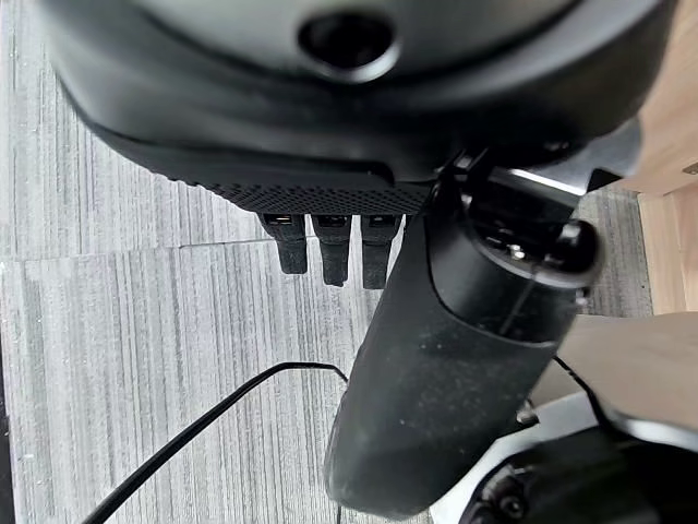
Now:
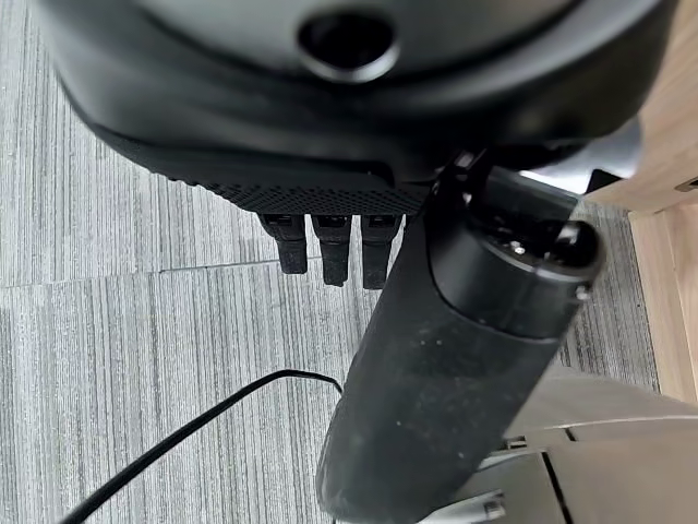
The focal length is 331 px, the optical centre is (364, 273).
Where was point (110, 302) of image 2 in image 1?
[134, 276]
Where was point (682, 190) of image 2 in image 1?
[690, 172]
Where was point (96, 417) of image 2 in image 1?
[123, 382]
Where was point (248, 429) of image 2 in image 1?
[264, 395]
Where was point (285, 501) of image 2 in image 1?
[298, 461]
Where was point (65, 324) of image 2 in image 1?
[92, 296]
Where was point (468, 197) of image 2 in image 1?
on the gripper
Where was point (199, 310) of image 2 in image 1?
[217, 284]
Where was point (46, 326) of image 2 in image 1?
[73, 297]
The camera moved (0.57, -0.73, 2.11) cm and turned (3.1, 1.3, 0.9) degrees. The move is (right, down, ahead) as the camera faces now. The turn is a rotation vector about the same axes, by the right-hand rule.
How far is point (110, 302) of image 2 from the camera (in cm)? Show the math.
In image 1: (134, 276)
Lens distortion: small
Corrected for the turn = (134, 276) rotated by (-3.1, -1.3, -0.9) degrees = (122, 298)
Disparity in x = 122 - 110 = 12 px
Pixels from centre = 122 - 364 = -242 px
Depth = (focal length * move right - pixels from centre * move ahead) / disparity = (331 * 0.57 - (-242) * 2.11) / 12 = (188.67 - (-510.62)) / 12 = 699.29 / 12 = 58.3 cm
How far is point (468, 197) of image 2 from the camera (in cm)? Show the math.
In image 1: it moves with the camera, so can't triangulate
Depth ~ 5.9 cm
